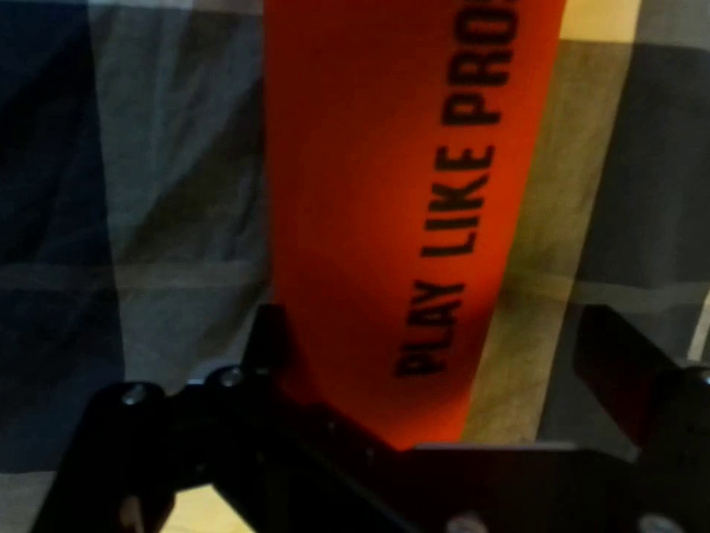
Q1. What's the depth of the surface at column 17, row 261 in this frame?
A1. 16.3cm

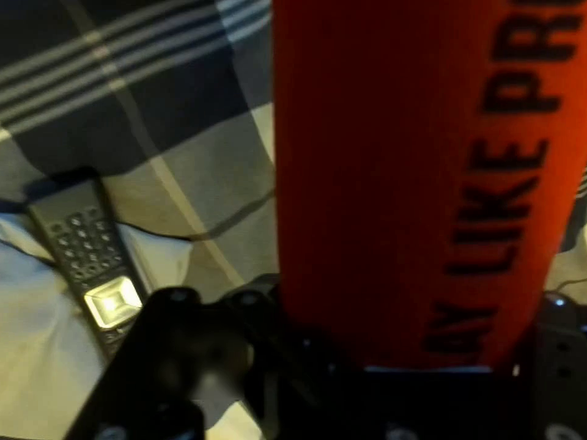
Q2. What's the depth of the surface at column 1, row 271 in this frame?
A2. 31.0cm

